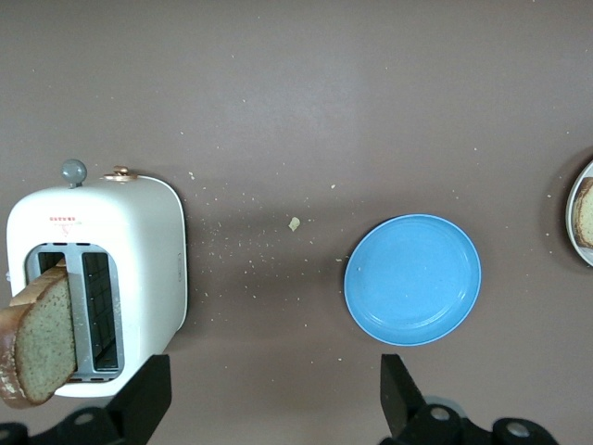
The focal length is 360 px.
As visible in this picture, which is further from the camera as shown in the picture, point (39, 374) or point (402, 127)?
point (402, 127)

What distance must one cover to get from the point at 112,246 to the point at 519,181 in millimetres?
528

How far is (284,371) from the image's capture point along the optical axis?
0.56 m

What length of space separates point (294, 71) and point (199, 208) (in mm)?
223

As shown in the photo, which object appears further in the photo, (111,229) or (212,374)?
(212,374)

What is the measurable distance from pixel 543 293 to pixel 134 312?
57.3cm

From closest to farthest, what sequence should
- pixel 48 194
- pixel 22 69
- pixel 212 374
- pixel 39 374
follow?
pixel 39 374, pixel 48 194, pixel 22 69, pixel 212 374

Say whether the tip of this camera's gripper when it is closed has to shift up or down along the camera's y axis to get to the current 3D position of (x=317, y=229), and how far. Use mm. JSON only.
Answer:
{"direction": "up", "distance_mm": 58}

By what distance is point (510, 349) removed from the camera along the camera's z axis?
0.56 meters

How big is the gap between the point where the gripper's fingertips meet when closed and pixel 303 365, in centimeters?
42.1

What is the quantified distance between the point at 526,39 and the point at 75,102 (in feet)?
1.97

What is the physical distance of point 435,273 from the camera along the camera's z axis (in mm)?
526

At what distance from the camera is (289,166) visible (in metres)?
0.49

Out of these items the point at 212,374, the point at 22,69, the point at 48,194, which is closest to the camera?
the point at 48,194

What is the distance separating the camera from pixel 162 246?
16.14 inches

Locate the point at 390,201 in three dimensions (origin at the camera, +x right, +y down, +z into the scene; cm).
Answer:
(12.9, -3.5, 50.9)

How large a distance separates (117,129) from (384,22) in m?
0.38

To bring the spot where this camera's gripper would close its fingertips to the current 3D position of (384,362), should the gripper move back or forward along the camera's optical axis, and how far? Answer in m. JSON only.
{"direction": "back", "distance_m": 0.026}

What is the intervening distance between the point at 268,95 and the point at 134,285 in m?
0.29

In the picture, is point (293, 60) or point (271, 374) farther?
point (271, 374)

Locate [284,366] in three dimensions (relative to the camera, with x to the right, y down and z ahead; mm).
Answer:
(-23, 217, 555)

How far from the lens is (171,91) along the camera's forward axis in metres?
0.47

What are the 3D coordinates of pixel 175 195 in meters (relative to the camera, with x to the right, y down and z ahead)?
(-0.167, -0.042, 0.481)

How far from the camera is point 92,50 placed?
454 millimetres

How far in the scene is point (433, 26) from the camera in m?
0.46

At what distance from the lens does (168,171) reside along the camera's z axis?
1.601 ft

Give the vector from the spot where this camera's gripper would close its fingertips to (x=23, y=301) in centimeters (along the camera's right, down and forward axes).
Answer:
(-22.7, 0.2, 14.2)
